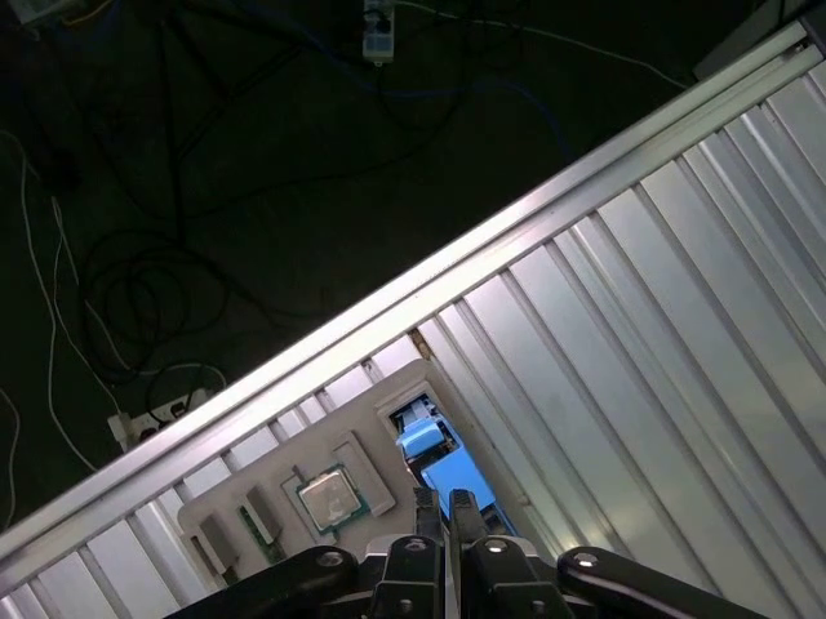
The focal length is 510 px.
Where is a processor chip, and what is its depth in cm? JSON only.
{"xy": [331, 502], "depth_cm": 34.1}
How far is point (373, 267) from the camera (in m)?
1.21
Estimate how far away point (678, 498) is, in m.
0.37
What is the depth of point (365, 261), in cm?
120.5
